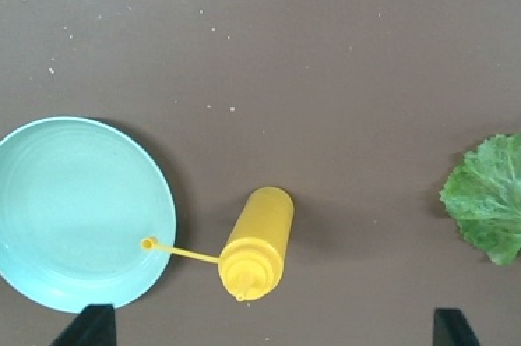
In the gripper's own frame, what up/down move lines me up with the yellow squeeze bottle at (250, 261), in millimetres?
Down: 63 mm

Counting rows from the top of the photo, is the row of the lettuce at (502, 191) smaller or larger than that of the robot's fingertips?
Smaller

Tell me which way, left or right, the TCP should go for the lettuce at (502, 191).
Right

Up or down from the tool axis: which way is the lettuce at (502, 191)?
Down

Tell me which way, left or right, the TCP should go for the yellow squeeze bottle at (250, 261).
Left

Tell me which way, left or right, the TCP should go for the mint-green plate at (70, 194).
Left

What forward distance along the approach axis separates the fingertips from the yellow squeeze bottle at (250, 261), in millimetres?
213 mm

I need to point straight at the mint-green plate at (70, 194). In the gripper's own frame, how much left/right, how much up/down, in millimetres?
Left: 229 mm / down: 54 mm

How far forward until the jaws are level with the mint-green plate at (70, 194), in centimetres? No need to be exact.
37 cm

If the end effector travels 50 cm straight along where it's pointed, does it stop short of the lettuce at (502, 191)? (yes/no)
No

